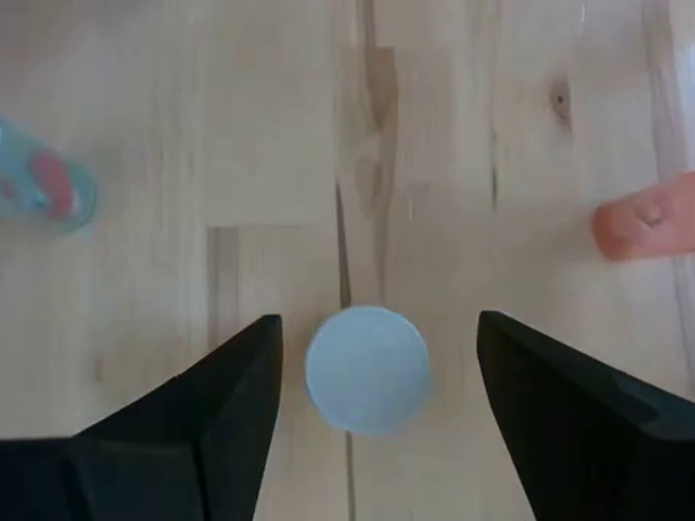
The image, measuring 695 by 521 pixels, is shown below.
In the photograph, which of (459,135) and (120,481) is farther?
(459,135)

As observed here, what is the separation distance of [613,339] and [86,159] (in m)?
0.190

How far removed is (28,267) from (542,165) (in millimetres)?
178

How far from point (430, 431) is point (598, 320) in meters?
0.071

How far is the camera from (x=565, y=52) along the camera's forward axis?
6.90 inches

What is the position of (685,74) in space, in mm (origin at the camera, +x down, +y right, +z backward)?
(-72, 130, -178)

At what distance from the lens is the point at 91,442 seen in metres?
0.036

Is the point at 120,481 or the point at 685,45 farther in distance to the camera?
the point at 685,45

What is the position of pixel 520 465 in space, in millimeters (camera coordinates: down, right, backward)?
(39, 33, -89)

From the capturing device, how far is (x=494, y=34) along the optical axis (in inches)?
6.84

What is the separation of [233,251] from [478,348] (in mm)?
86

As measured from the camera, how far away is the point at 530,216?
167 millimetres

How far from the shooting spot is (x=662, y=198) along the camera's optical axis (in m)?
0.134

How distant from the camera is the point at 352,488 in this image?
151 millimetres

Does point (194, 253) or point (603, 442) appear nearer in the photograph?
point (603, 442)

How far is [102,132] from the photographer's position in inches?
6.20

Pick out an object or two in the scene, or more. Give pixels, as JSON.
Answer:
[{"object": "white-capped bottle", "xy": [367, 368]}]

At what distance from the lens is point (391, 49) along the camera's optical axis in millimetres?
170
